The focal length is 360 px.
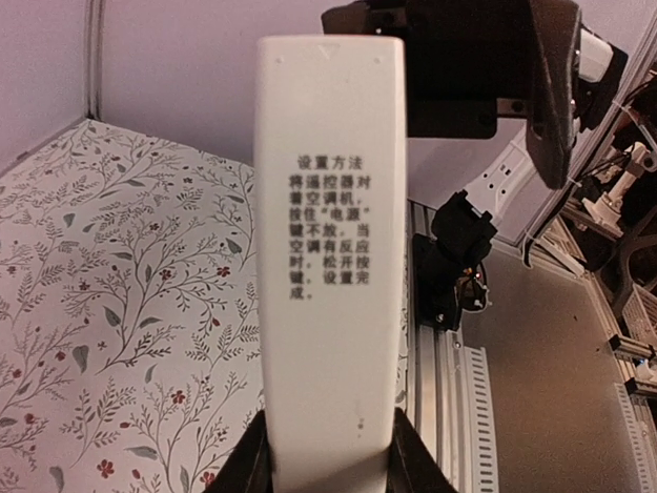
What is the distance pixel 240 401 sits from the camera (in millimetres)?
333

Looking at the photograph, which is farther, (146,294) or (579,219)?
(579,219)

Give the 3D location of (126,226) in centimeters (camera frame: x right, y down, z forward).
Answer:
(-28.3, -2.7, 44.9)

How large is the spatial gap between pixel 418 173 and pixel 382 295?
2.208ft

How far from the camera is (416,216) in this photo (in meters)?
0.69

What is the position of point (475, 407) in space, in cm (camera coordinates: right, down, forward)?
(18.8, 20.6, 40.1)

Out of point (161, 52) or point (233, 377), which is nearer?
point (233, 377)

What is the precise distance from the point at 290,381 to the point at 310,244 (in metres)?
0.03

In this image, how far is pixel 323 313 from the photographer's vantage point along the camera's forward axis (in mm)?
68

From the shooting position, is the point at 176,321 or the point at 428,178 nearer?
the point at 176,321

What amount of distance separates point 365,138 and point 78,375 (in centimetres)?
37.5

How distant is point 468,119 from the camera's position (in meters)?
0.15

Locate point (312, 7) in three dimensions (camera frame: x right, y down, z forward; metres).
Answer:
(-0.027, -0.402, 0.514)

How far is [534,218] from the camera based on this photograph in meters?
0.68

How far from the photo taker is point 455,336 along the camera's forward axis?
0.48m

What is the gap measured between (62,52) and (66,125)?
0.16 meters

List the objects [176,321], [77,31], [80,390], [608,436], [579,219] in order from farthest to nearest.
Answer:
[579,219], [77,31], [608,436], [176,321], [80,390]

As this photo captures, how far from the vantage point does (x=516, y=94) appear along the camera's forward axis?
0.459 ft

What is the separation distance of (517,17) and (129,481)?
40.9 centimetres

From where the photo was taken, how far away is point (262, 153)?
63 millimetres

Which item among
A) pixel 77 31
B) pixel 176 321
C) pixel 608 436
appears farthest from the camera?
pixel 77 31

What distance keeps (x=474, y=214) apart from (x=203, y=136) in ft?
1.78

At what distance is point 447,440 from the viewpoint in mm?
357
